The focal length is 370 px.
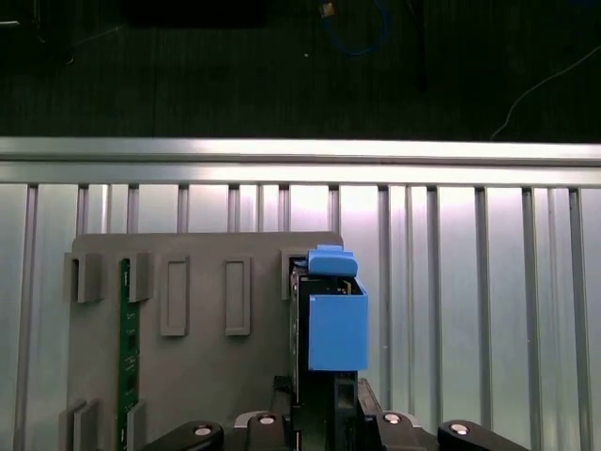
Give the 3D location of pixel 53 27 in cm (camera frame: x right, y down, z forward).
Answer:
(-74.7, -60.8, 110.5)

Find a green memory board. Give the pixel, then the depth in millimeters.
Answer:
[127, 349], 258 millimeters

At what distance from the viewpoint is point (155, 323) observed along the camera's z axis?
0.275m

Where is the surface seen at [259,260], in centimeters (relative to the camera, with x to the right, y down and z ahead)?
(-3.1, 2.3, 27.8)

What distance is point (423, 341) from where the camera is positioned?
290mm

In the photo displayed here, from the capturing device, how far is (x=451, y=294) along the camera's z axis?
0.965 feet

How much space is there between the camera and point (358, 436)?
0.398 ft

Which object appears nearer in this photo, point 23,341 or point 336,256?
point 336,256

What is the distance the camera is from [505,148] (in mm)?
299

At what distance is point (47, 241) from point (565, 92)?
1416 mm

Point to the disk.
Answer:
(329,320)

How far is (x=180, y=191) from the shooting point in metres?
0.291

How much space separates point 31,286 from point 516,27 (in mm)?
1423

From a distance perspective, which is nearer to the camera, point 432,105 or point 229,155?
point 229,155

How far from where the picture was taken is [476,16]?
1.156 meters

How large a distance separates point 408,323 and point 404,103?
0.979 metres

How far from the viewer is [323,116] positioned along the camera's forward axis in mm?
1114

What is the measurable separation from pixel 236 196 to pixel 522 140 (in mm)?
1146

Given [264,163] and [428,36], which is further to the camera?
[428,36]
